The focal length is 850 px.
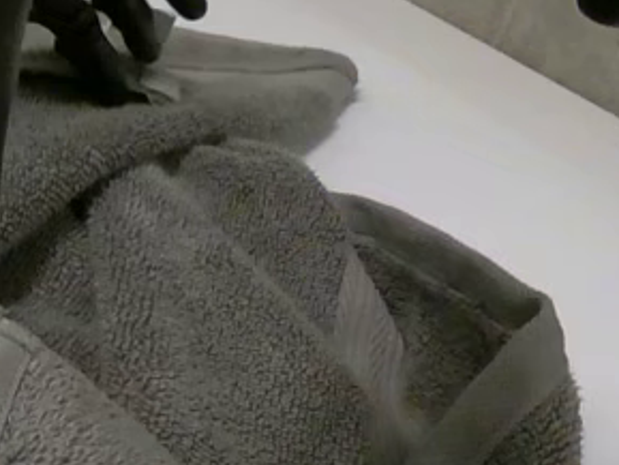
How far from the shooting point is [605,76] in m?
0.724

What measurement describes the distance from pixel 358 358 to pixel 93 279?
0.319 feet

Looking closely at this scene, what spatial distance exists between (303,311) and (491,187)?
23.9cm

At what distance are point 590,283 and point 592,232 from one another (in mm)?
65

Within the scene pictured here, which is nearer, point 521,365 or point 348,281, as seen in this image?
point 521,365

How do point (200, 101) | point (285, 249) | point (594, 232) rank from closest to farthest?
1. point (285, 249)
2. point (200, 101)
3. point (594, 232)

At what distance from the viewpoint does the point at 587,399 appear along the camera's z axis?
0.346 metres

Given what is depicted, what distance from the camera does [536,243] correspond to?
459 mm

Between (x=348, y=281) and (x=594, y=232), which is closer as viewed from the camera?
(x=348, y=281)

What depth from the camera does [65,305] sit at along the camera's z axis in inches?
10.71

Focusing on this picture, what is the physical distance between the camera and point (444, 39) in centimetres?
75.1

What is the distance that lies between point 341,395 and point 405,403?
0.143ft

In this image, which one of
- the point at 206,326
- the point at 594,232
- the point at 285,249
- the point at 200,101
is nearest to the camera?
the point at 206,326

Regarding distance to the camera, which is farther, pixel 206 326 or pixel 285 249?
pixel 285 249

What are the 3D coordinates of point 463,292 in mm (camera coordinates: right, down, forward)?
(52, 20, 281)

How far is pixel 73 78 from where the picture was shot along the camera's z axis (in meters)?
0.354

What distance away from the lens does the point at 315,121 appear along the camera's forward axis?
0.485m

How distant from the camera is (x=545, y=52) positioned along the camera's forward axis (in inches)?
29.72

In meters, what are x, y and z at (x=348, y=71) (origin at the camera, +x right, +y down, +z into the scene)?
(0.025, -0.102, 0.536)

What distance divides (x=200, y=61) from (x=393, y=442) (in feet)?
0.988

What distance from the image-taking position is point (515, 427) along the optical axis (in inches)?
8.87

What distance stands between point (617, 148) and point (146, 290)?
482 millimetres

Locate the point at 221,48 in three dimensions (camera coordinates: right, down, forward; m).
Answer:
(-0.054, -0.114, 0.531)
